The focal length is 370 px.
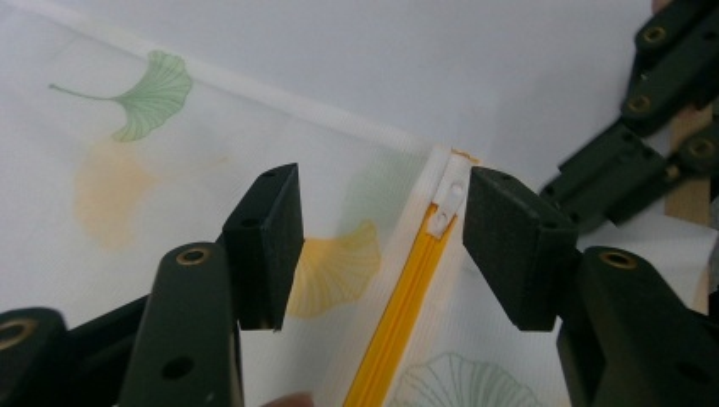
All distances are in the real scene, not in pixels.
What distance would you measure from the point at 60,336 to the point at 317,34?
0.588 feet

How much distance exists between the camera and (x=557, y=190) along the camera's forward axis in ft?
0.403

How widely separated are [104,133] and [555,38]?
233 millimetres

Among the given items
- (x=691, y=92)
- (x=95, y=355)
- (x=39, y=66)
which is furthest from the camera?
(x=39, y=66)

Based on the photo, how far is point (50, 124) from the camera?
0.159 m

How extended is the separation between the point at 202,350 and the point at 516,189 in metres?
0.078

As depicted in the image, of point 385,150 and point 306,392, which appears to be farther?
point 385,150

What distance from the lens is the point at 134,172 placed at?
5.87 inches

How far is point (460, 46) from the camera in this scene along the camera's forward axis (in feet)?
0.648

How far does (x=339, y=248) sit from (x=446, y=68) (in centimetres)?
11.3

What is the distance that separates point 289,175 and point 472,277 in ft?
0.257

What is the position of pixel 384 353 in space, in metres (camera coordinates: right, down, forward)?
(0.008, 0.049, 0.121)

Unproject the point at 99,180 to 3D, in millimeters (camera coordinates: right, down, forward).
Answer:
(-105, -9, 147)

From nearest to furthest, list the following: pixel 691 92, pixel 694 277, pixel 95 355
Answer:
pixel 95 355, pixel 691 92, pixel 694 277

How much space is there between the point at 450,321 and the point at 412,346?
0.016 m

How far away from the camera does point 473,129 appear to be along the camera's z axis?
0.169 m

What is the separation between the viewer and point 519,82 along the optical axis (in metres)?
0.186

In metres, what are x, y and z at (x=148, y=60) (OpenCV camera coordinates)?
(-0.105, -0.071, 0.181)

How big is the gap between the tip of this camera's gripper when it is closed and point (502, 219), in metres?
0.033

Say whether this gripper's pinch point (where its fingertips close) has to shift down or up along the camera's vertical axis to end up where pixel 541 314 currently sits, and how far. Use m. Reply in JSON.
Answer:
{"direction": "down", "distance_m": 0.023}

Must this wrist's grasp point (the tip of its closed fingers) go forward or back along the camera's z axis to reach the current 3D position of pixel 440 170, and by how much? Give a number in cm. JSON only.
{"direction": "forward", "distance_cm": 4.2}

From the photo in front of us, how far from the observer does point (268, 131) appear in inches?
6.39

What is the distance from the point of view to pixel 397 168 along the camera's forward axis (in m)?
0.155

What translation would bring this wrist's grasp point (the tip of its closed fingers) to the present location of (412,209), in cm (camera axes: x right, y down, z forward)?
(1.1, 0.0, 3.4)

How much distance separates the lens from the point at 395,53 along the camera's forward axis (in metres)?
0.192

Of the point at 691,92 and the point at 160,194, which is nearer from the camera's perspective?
the point at 691,92

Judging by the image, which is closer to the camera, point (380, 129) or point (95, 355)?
point (95, 355)
